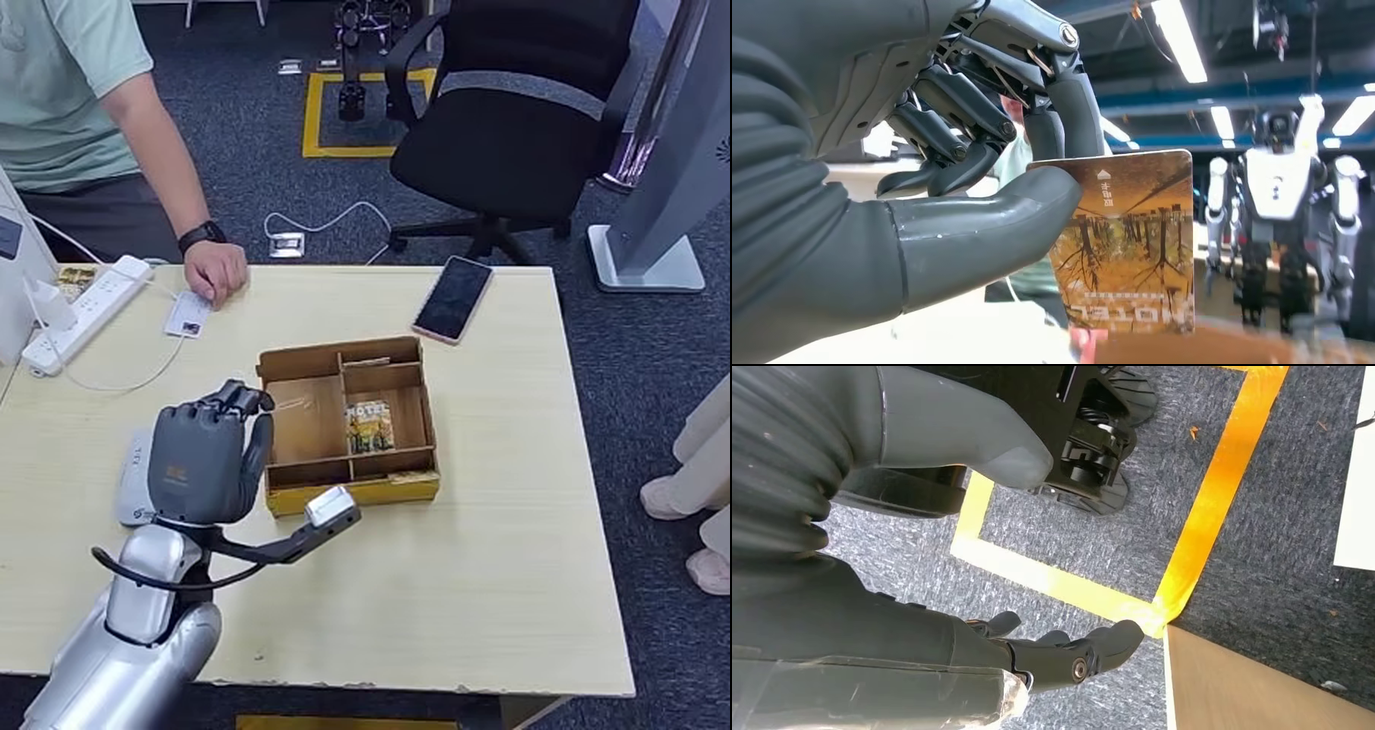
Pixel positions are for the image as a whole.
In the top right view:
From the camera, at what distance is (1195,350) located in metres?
0.218
